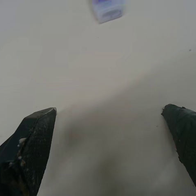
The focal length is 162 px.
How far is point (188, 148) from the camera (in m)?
0.074
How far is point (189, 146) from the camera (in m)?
0.074
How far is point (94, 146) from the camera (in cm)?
10.1
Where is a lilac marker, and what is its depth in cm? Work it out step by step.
Position in the image: (107, 9)
Edge pixels: (92, 11), (124, 11)
Size in pixels = 124 - 92 = 32 px
True size ≈ 3.0 cm
Depth = focal length * true size / size in pixels = 162 * 3.0 / 32 = 15.2 cm
